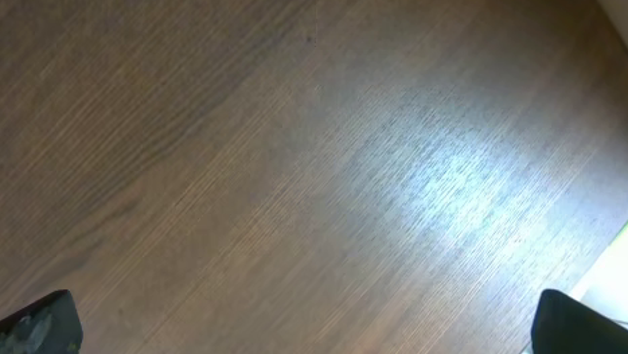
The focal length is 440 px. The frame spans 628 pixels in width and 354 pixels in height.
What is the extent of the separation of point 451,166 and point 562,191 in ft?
0.42

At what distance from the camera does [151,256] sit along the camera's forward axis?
317mm

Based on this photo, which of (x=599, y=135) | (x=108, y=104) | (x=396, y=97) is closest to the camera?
(x=108, y=104)

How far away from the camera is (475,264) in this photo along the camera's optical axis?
0.40 m

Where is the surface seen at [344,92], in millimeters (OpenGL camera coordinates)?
(23, 64, -329)

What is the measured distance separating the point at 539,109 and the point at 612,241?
20.3 centimetres

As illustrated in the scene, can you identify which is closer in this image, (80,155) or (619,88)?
(80,155)

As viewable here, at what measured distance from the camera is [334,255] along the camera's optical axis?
1.177 feet

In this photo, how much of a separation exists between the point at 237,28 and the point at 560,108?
0.29 meters

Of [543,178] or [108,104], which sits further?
[543,178]

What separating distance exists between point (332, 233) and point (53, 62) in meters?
0.23

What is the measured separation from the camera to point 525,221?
0.41m

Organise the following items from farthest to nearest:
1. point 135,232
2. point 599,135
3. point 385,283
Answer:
point 599,135, point 385,283, point 135,232

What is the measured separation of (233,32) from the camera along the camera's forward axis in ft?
0.97

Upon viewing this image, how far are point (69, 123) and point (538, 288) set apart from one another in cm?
43.3

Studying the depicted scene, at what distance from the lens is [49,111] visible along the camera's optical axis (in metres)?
0.28

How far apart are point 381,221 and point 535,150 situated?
0.16 metres

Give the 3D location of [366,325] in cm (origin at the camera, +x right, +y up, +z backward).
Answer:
(4.5, -12.7, -38.4)

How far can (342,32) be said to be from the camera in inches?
12.49

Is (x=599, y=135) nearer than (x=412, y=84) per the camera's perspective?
No

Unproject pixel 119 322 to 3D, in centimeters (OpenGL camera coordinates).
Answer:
(-14.2, -10.6, -32.2)

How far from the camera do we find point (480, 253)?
1.318 feet

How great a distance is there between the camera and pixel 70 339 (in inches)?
3.61
